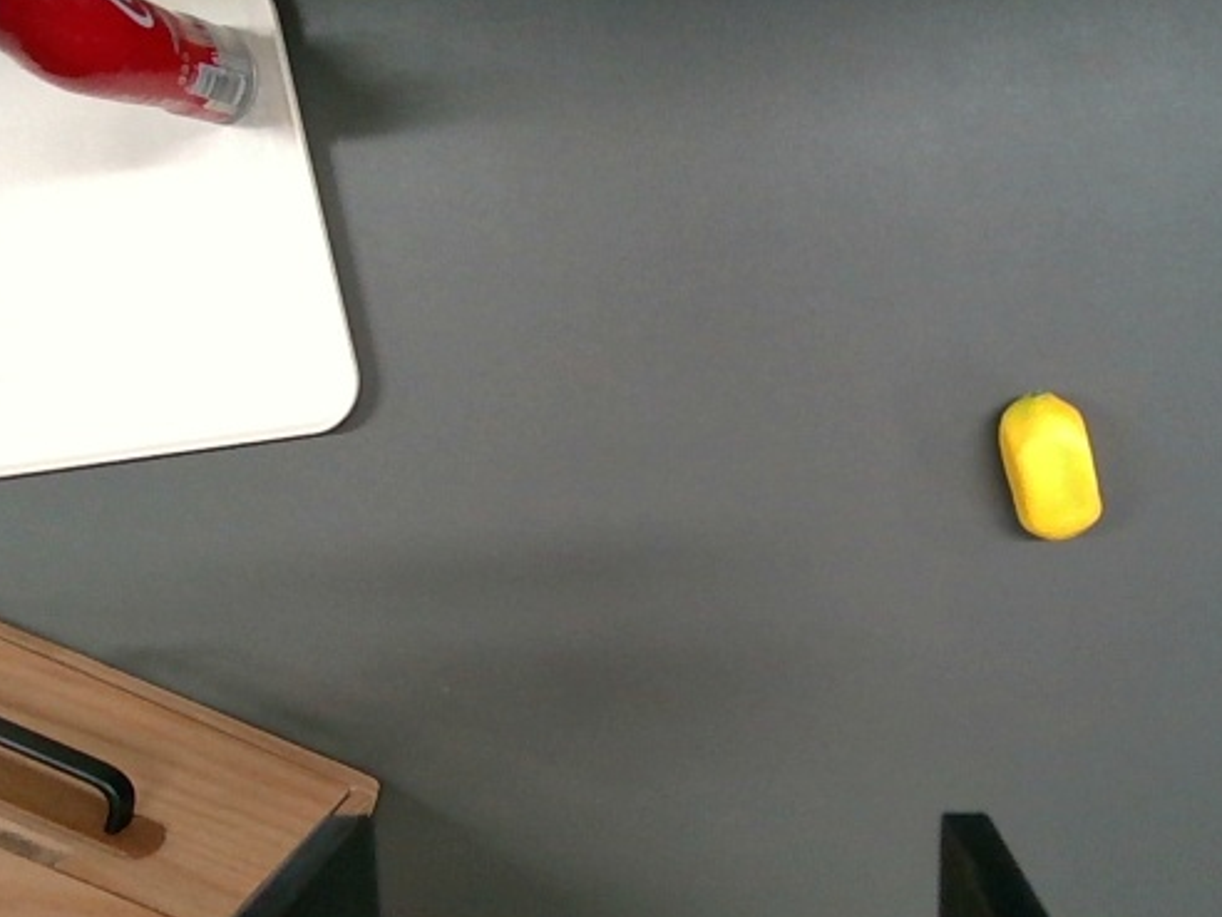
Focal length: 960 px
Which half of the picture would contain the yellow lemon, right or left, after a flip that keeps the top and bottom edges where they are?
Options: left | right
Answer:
left
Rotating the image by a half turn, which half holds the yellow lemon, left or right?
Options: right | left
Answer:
left
